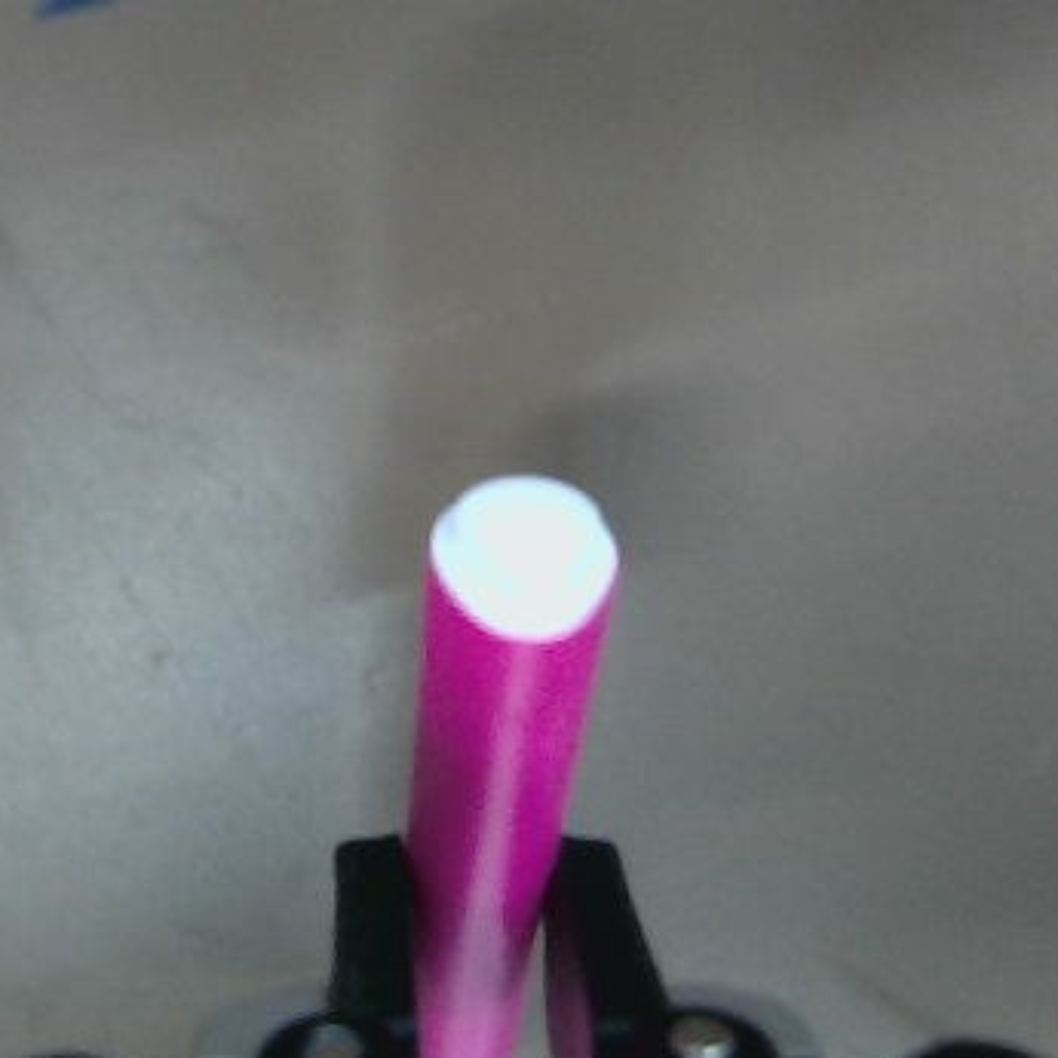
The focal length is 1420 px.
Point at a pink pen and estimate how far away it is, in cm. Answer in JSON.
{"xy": [525, 553], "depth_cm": 11.1}
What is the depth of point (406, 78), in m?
0.119
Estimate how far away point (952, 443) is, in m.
0.149
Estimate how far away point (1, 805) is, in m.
0.180
